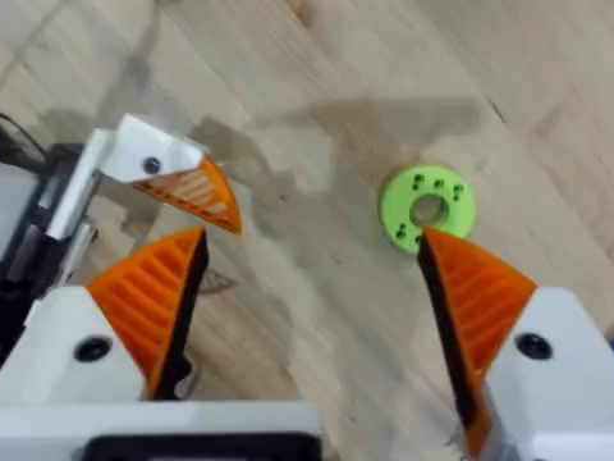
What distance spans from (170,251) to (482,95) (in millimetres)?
370

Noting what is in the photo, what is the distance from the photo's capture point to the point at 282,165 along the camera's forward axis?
45.7cm

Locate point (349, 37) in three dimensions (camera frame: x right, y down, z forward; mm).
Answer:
(39, -177, 427)

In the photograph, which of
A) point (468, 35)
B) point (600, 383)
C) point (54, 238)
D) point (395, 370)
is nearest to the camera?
point (600, 383)

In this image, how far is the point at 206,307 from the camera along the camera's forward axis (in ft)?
1.627

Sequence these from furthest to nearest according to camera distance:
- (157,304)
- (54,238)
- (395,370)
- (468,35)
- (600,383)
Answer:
(395,370) > (468,35) > (54,238) > (157,304) > (600,383)

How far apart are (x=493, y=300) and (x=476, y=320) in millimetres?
11

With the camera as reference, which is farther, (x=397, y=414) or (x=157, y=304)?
(x=397, y=414)

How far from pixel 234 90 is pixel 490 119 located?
0.796ft

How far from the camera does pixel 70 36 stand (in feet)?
1.426

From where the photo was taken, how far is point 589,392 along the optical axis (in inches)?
4.08

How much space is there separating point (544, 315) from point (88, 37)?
1.500 ft

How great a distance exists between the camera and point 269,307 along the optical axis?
1.618 ft

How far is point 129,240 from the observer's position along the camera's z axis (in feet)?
1.578

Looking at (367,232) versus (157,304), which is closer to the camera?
(157,304)

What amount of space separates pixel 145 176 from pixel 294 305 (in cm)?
25.0

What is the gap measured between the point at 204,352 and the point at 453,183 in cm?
31.3

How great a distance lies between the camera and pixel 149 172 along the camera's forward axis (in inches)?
11.27

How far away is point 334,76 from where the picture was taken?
17.15 inches

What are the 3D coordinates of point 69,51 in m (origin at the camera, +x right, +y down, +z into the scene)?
(-0.225, -0.169, 0.438)

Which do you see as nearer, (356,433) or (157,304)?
(157,304)

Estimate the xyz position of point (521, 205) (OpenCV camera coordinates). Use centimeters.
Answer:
(20.8, -2.4, 45.7)

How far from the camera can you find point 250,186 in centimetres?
46.3
